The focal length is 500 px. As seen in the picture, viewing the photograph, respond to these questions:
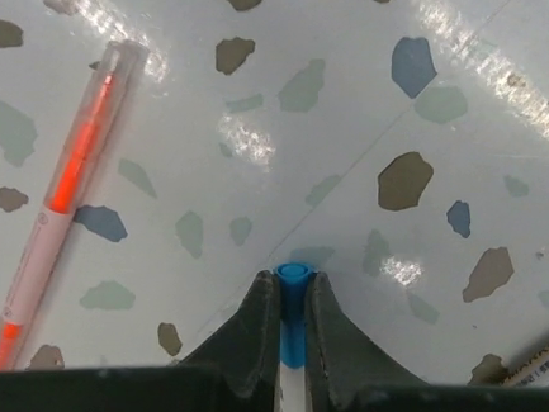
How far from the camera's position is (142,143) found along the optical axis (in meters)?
0.15

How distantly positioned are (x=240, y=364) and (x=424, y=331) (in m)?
0.10

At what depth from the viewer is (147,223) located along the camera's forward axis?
0.16m

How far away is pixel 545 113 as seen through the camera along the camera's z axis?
0.433 ft

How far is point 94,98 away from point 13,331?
0.09 meters

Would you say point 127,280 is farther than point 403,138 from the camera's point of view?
Yes

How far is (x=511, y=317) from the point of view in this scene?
6.09 inches

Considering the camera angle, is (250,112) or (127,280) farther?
(127,280)

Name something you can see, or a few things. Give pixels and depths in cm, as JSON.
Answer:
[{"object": "table", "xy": [478, 23], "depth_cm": 12.7}, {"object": "blue-and-white pen", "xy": [290, 353], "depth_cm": 15.4}, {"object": "pink pen", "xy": [61, 214], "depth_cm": 15.6}]

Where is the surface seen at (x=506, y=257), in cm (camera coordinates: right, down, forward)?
(7.1, 1.6, 14.8)

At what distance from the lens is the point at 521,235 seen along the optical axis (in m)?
0.14

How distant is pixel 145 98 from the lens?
0.15m

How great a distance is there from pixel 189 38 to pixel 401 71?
0.192 ft

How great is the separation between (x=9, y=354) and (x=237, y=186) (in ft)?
0.35

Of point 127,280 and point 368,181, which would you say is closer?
point 368,181

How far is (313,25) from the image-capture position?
0.438ft

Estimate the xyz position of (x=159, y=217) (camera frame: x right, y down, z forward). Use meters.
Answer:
(-0.036, 0.004, 0.160)

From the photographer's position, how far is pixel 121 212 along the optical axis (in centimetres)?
16.2
